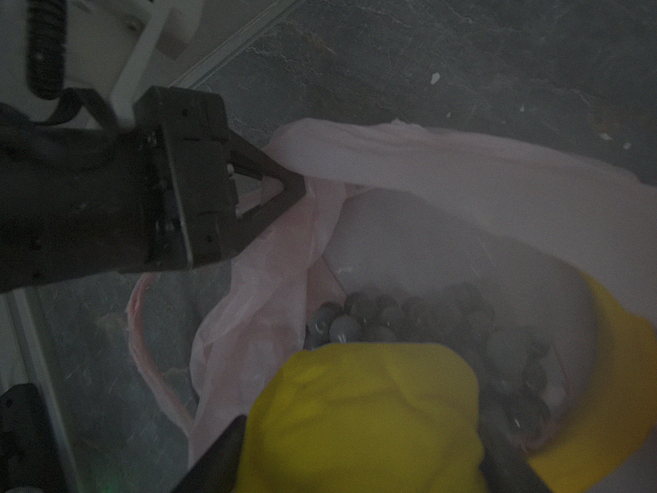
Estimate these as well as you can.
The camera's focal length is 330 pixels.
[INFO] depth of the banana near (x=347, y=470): 69 mm
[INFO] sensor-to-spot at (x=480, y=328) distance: 164 mm
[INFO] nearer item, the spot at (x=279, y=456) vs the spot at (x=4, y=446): the spot at (x=279, y=456)
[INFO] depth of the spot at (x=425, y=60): 268 mm
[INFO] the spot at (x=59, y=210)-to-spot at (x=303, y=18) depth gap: 190 mm
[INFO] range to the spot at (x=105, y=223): 136 mm
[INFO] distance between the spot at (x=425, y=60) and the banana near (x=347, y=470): 284 mm
